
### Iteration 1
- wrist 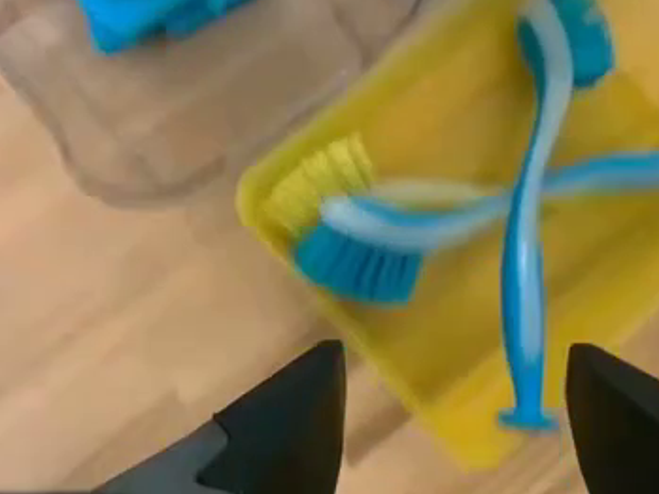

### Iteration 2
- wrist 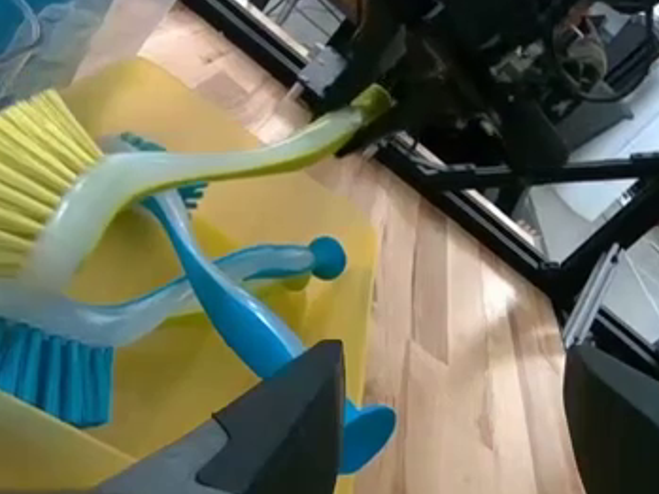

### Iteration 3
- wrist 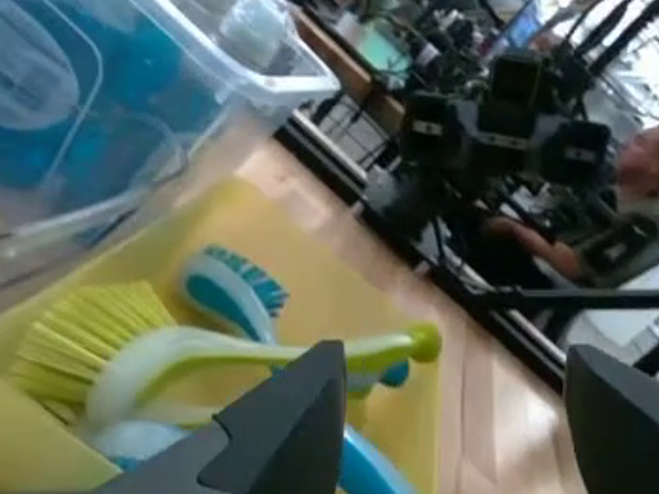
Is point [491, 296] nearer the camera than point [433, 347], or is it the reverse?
Point [433, 347].
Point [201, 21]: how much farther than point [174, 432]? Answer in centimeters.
About 15.0 cm.
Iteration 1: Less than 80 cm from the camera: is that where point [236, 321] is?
Yes.
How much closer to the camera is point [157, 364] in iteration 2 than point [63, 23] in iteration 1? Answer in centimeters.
5.6 cm.
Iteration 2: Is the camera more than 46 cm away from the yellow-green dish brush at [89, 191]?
No.
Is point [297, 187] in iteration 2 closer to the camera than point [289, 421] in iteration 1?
No.
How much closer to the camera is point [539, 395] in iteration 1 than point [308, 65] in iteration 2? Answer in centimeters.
49.2 cm.
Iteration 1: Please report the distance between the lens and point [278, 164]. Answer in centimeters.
About 31.6 cm.
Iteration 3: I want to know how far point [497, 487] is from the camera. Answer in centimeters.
About 47.2 cm.
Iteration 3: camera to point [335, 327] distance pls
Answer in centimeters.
About 44.3 cm.
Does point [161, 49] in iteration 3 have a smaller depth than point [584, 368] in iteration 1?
No.
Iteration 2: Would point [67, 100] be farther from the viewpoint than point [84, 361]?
Yes.
